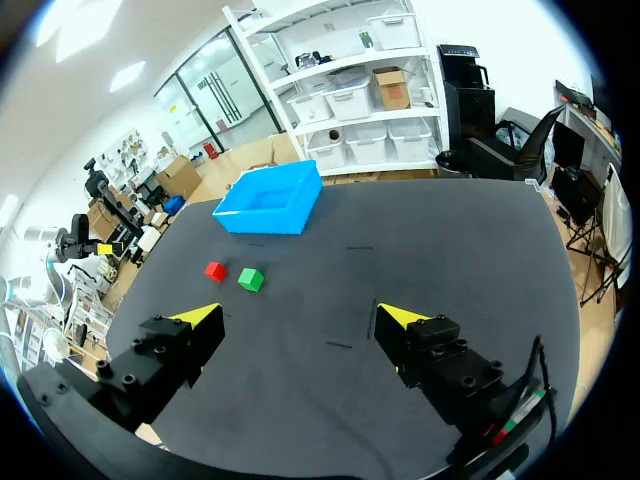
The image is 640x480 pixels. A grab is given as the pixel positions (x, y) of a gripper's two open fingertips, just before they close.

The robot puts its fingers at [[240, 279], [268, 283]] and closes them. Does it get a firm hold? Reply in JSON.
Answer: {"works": true}

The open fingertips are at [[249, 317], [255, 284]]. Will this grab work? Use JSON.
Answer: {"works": false, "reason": "finger_hits_object"}

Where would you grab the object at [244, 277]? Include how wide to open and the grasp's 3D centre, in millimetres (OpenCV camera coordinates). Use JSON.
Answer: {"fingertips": [[250, 297], [257, 267]], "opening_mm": 64, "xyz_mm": [-98, 87, 367]}

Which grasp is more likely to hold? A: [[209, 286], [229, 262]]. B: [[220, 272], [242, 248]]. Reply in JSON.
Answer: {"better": "A", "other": "finger_hits_object"}

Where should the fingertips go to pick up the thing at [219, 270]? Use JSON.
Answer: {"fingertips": [[206, 279], [230, 266]]}

